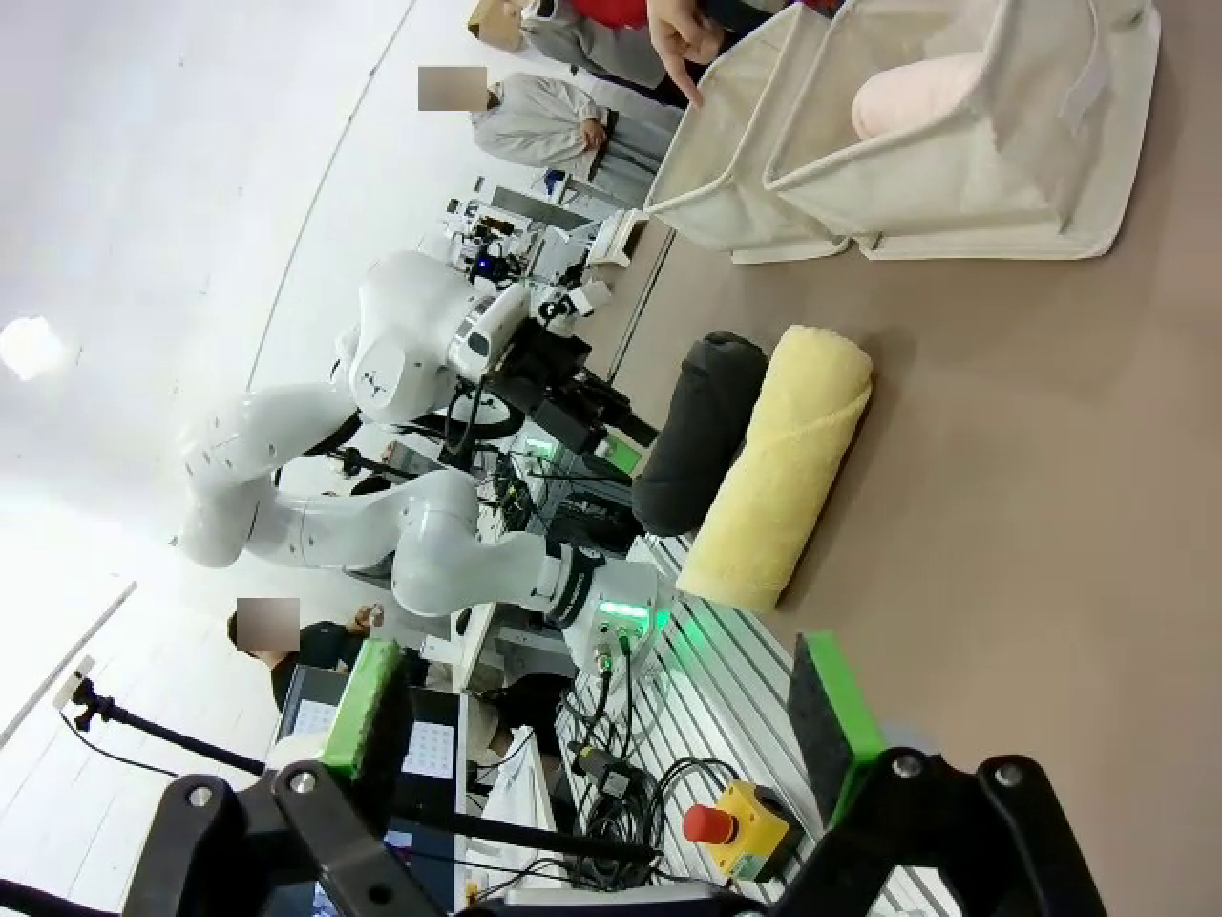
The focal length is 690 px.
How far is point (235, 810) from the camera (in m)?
0.082
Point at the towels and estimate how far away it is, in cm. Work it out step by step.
Pixel: (783, 488)
Endpoints: (725, 603), (839, 334)
Size in the image = √((839 - 725)² + (603 - 334)²) = 292 px
True size ≈ 21.4 cm
Distance = focal length · true size / size in the image = 690 · 21.4 / 292 = 50.6 cm
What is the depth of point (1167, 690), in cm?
21.9
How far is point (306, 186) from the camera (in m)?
4.014
